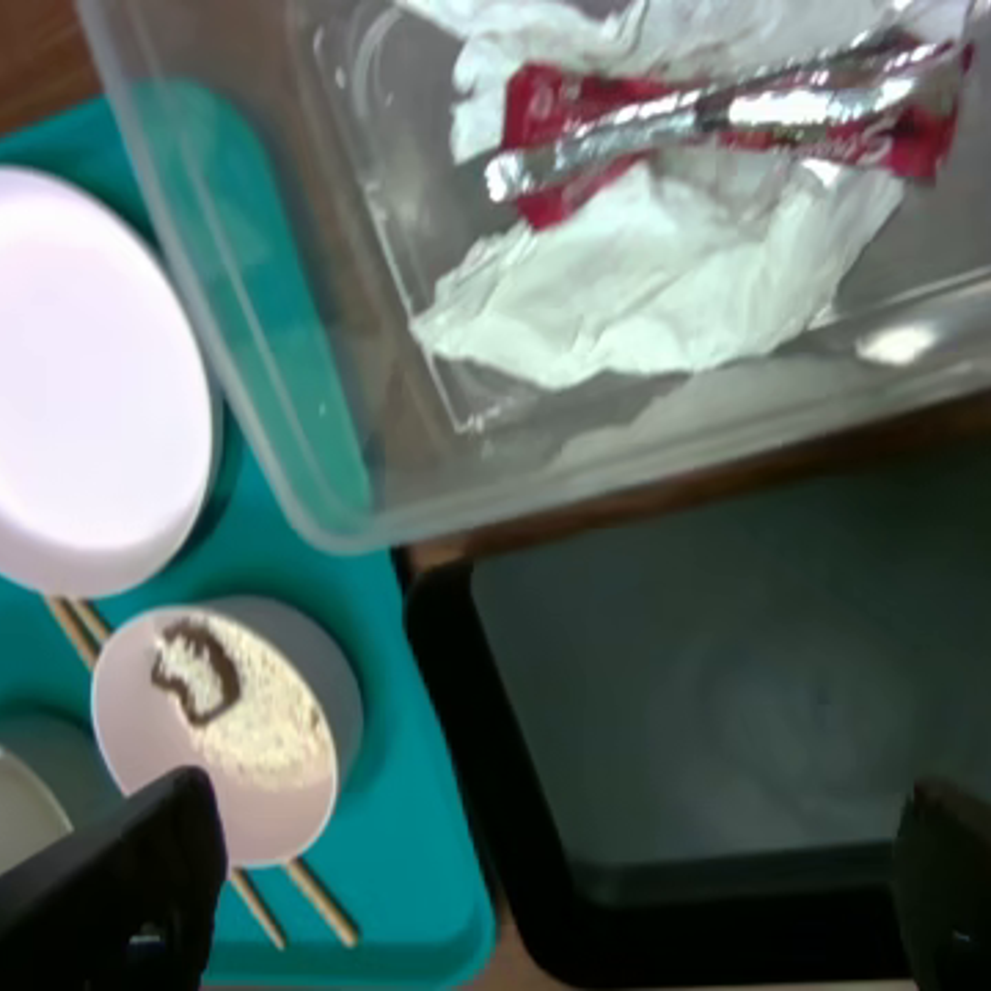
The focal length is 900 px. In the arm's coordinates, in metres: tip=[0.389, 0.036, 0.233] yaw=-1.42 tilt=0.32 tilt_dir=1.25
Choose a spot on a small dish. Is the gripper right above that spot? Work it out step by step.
Small dish: at (39, 373)
Where the gripper would land: (737, 434)
Offset right in the picture ≈ -0.317 m
Offset up in the picture ≈ -0.002 m
Picture right, in the arm's axes = (cos(yaw), sin(yaw)) = (cos(-1.42), sin(-1.42)) = (0.150, -0.989)
Picture up, in the arm's axes = (-sin(yaw), cos(yaw)) = (0.989, 0.150)
Move = offset right × picture right + offset up × picture up = -0.317 × (0.150, -0.989) + (-0.002) × (0.989, 0.150) = (-0.050, 0.313) m
Goal = tip + move = (0.389, 0.036) + (-0.050, 0.313) = (0.339, 0.349) m
Distance to move = √((-0.050)² + 0.313²) = 0.317 m
Lined up (within 0.02 m)? 0.317 ≥ 0.02, so no
